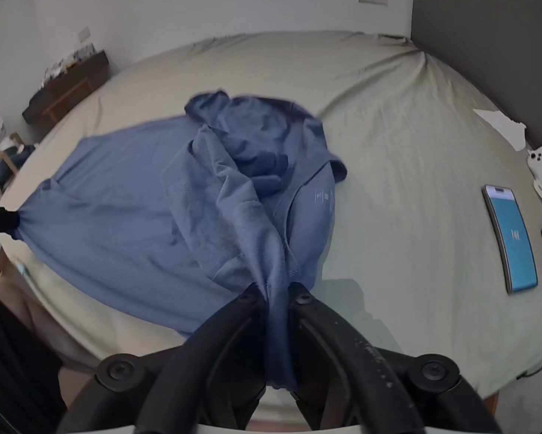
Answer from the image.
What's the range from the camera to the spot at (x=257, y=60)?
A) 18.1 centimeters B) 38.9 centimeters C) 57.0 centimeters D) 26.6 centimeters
C)
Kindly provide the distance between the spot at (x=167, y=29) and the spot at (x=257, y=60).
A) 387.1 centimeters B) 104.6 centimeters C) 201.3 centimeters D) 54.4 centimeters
B)
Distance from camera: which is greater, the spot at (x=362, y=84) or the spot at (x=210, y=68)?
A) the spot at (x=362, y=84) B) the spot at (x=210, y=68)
B)
